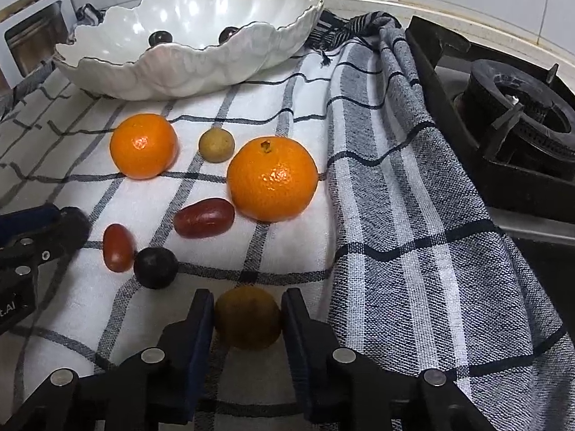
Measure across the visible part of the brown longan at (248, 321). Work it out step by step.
True span: about 2.6 cm
Opposite edges: (248, 284), (248, 350)
Apparent span = 350 - 284 = 66 px
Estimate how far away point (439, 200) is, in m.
0.127
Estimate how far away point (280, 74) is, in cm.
26.8
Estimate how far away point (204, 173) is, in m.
0.195
